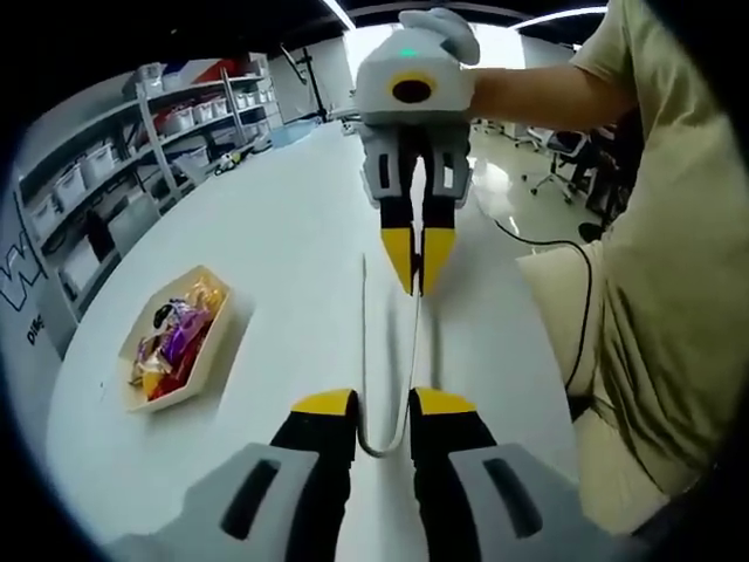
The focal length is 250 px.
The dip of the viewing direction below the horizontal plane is 43°.
